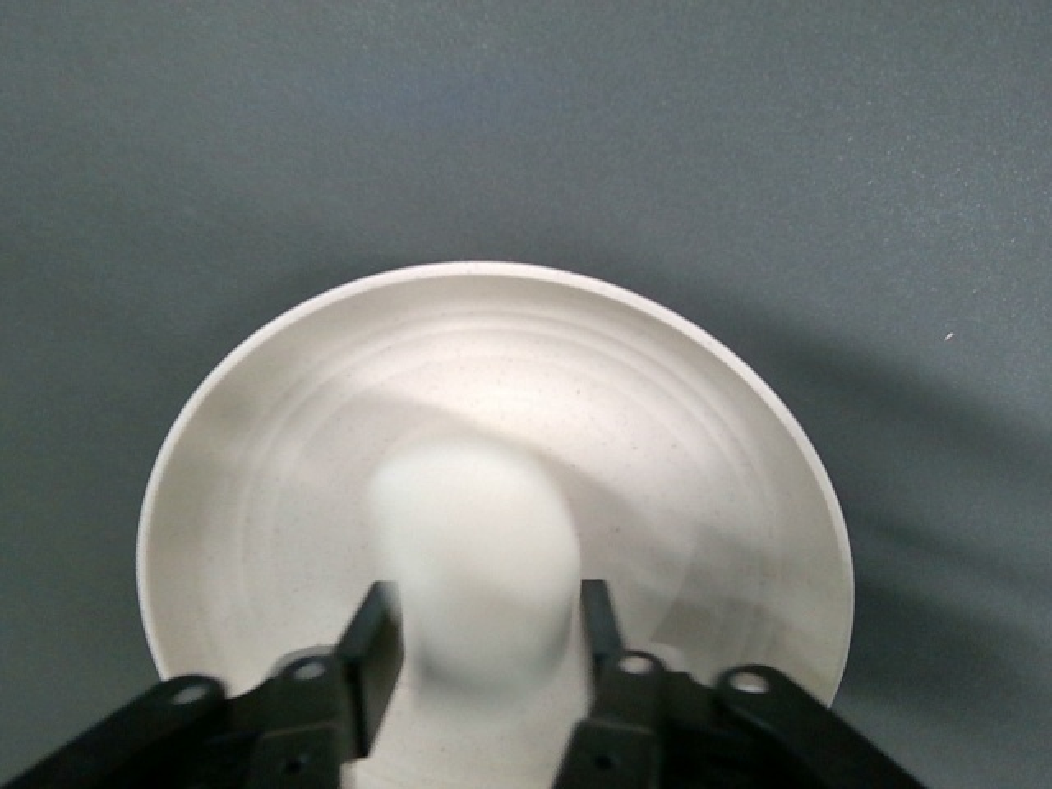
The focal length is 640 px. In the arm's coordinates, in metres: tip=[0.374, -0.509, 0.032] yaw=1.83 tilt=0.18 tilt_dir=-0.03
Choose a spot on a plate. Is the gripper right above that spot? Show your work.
Plate: pixel (658, 413)
Going straight down, the gripper lands at: (499, 598)
Gap right in the picture ≈ 0.044 m
Gap up in the picture ≈ 0.054 m
Picture right, in the arm's axes = (cos(yaw), sin(yaw)) = (cos(1.83), sin(1.83)) = (-0.256, 0.967)
Picture up, in the arm's axes = (-sin(yaw), cos(yaw)) = (-0.967, -0.256)
Move = gap right · picture right + gap up · picture up = 0.044 · (-0.256, 0.967) + 0.054 · (-0.967, -0.256) = (-0.063, 0.029) m
New position = tip + move = (0.374, -0.509) + (-0.063, 0.029) = (0.311, -0.480) m
Length of the move = √((-0.063)² + 0.029²) = 0.069 m
Lined up (within 0.02 m)? 0.069 ≥ 0.02, so no
